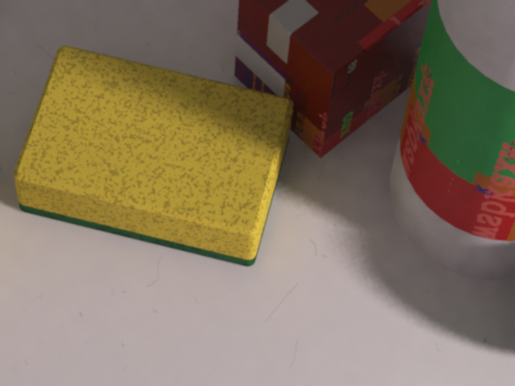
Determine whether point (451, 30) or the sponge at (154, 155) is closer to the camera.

point (451, 30)

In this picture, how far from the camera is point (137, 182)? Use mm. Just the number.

720

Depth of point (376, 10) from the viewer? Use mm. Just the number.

718

